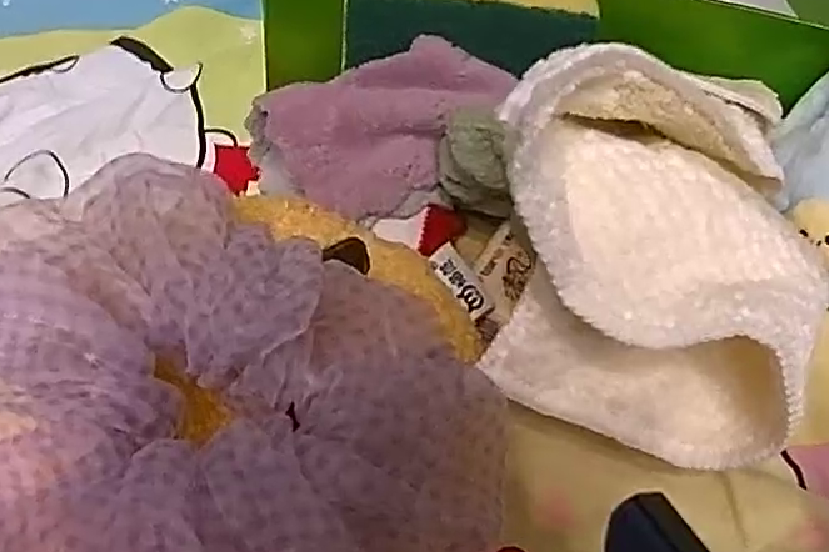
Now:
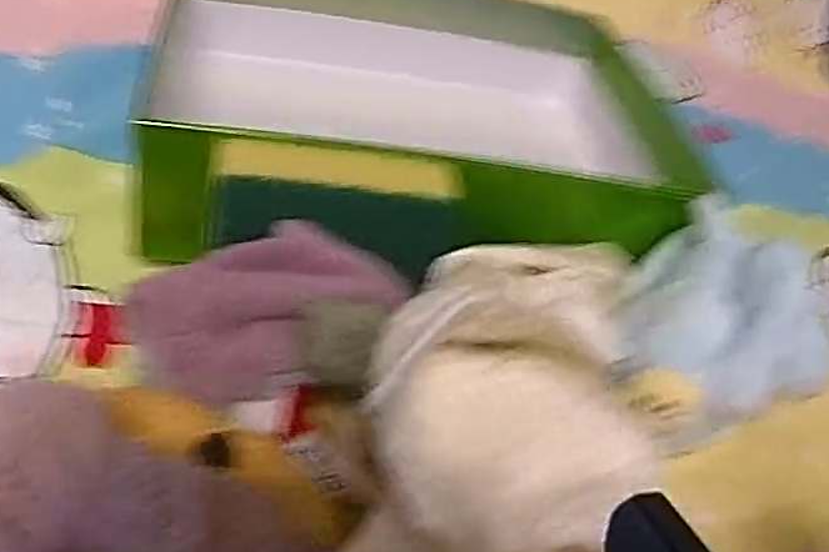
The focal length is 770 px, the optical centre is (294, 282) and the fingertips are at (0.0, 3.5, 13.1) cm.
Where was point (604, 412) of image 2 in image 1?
[761, 218]
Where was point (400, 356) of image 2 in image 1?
[533, 122]
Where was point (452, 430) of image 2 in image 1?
[593, 208]
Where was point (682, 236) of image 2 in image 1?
out of view
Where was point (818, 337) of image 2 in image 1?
out of view
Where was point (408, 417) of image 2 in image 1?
[543, 190]
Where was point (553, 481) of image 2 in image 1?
[709, 277]
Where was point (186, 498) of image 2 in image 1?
[305, 281]
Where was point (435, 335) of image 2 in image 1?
[570, 99]
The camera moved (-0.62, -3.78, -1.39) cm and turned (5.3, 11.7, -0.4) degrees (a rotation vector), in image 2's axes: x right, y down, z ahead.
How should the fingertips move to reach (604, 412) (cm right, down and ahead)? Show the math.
Match in image 1: (761, 218)
Lens distortion: too large to triangulate
Estimated depth ≈ 21.4 cm
Right of the camera ≈ 9.2 cm
Down from the camera ≈ 3.9 cm
From the fingertips = (right, down, depth) − fingertips = (9.2, 3.9, 21.4) − (0.0, 3.5, 13.1) = (9.2, 0.4, 8.3) cm
Between the fingers? no
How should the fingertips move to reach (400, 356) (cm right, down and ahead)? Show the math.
Match in image 1: (533, 122)
Lens distortion: small
Corrected for the turn = (533, 122) rotated by (-5.3, -11.7, 0.4) degrees = (367, 201)
Disparity in y = 201 − 356 = -155 px
Pixels from centre = 201 − 282 = -81 px
Depth = (focal length × move down − pixels from centre × move ahead) ÷ disparity = (770 × (-3.78) − (-81) × (-1.39)) ÷ (-155) = (-2910.6 − 112.59) ÷ (-155) = -3023.19 ÷ (-155) = 19.5 cm
Right of the camera = (x − centre x) × depth ÷ focal length = (400 − 294) × 19.5 ÷ 770 = 2.7 cm
Down from the camera = (y − centre y) × depth ÷ focal length = (356 − 282) × 19.5 ÷ 770 = 1.9 cm
From the fingertips = (right, down, depth) − fingertips = (2.7, 1.9, 19.5) − (0.0, 3.5, 13.1) = (2.7, -1.6, 6.4) cm
Between the fingers? no
